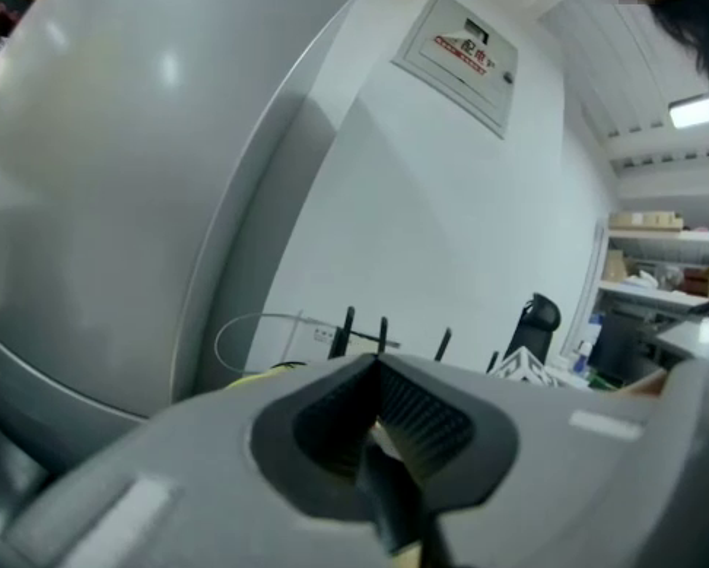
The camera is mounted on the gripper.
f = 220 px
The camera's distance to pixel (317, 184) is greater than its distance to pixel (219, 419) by 16.8 inches.
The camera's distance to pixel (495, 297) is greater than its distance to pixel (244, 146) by 19.2 inches.
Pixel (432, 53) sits 16.7 inches from the camera.
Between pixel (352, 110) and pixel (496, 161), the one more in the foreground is pixel (352, 110).
